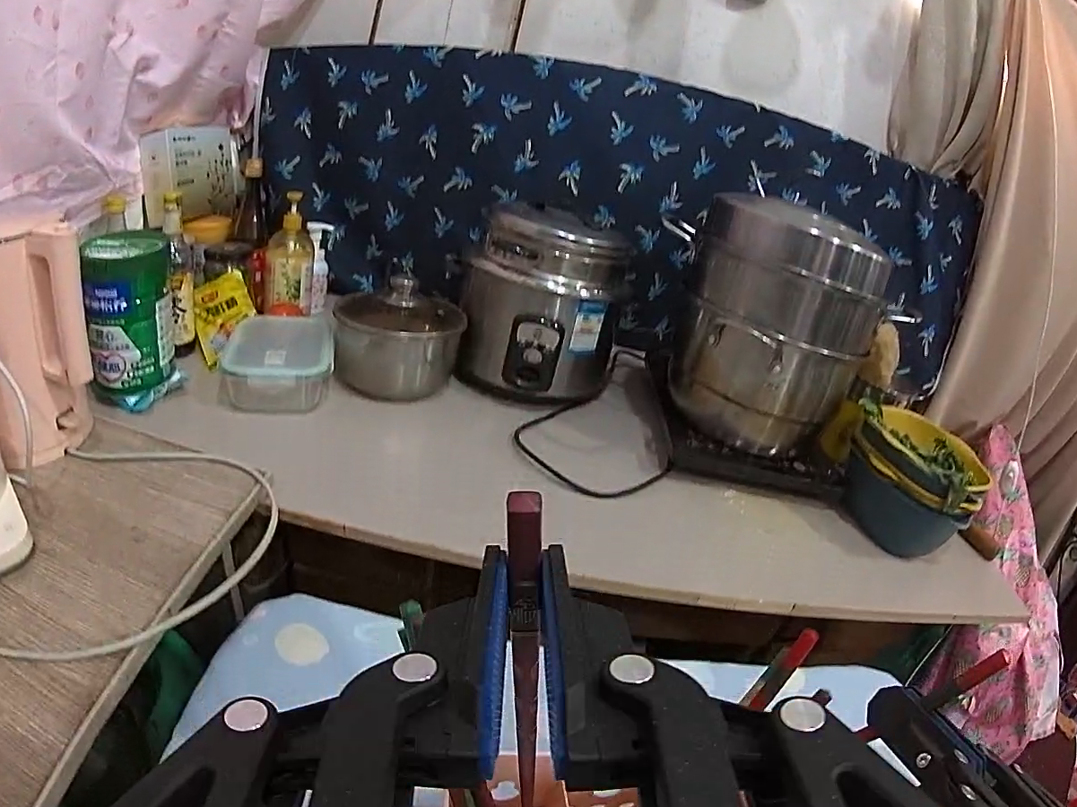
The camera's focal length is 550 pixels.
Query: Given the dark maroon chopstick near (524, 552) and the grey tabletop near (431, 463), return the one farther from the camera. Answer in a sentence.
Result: Comparing the grey tabletop near (431, 463) and the dark maroon chopstick near (524, 552), the more distant object is the grey tabletop.
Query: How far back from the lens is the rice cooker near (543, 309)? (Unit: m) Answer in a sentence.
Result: The rice cooker near (543, 309) has a depth from the camera of 0.719 m.
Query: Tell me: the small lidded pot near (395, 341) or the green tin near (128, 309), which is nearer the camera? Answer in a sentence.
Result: In the comparison between the small lidded pot near (395, 341) and the green tin near (128, 309), the closer to the camera is the green tin.
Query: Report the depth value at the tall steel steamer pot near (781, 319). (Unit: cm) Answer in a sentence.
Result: The z-distance from the camera to the tall steel steamer pot near (781, 319) is 61.0 cm.
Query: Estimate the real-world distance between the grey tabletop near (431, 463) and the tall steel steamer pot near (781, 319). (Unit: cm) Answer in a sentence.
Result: The estimated distance from the tall steel steamer pot near (781, 319) to the grey tabletop near (431, 463) is 45.3 cm.
